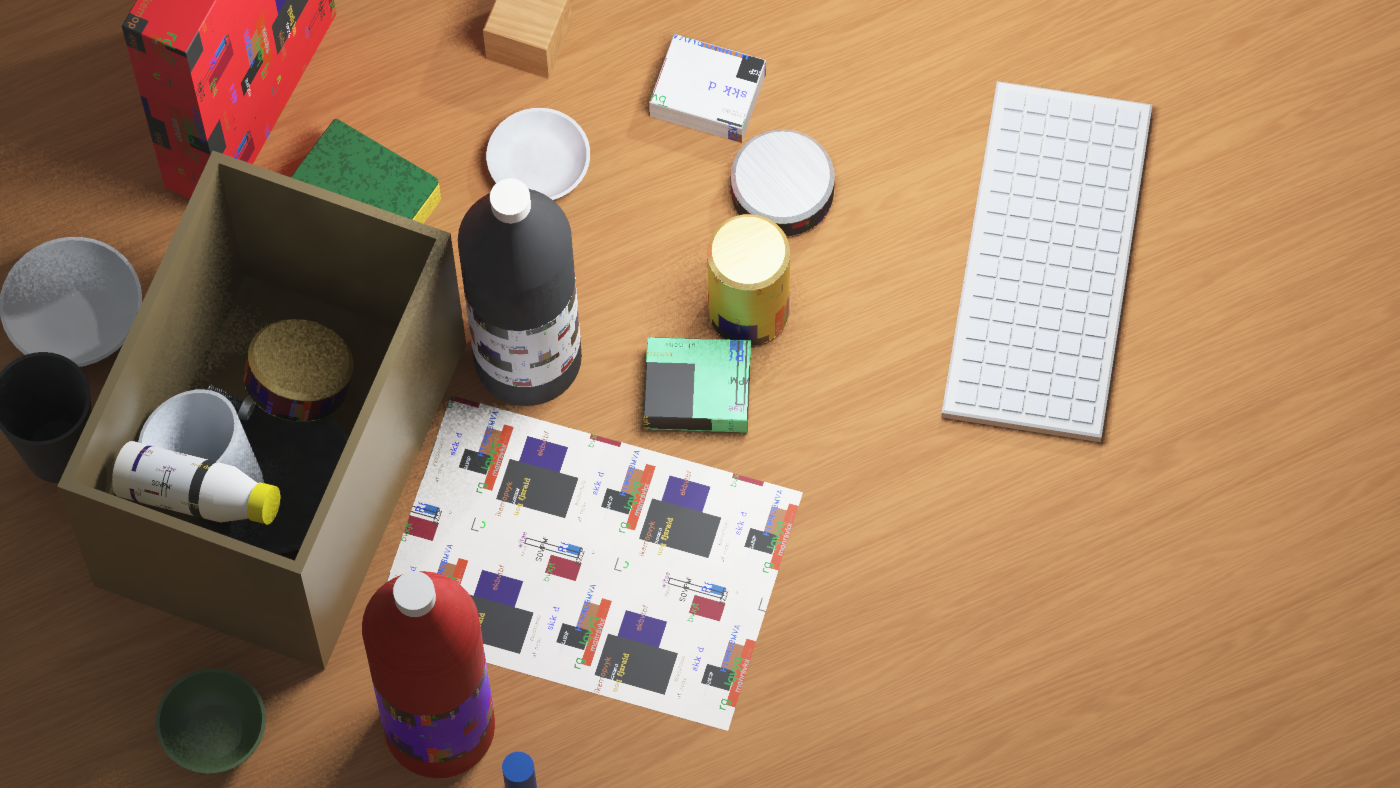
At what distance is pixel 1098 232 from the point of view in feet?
13.07

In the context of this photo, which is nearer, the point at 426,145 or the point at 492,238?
the point at 492,238

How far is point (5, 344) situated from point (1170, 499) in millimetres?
954

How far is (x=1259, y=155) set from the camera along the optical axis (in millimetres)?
4024

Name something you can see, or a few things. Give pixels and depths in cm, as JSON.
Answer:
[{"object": "bottle", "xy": [191, 485], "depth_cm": 372.9}, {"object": "bowl", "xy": [539, 151], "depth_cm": 402.8}]

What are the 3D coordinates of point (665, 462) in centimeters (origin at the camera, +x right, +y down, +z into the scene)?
(-2.8, 5.5, 392.6)

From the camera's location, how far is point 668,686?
385.4cm

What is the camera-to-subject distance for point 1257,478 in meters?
3.92

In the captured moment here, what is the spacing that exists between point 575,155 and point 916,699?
54.6 centimetres

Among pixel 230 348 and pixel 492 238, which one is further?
pixel 230 348

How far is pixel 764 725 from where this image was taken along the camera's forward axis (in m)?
3.84

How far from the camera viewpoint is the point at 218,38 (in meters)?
3.80

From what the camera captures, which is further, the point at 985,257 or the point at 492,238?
the point at 985,257

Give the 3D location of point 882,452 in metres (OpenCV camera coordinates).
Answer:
(0.147, 0.047, 3.928)

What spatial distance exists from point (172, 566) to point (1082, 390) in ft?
2.45

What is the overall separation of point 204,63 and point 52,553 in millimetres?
422

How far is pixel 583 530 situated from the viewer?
390.5 centimetres

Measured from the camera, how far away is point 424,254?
3.80 meters
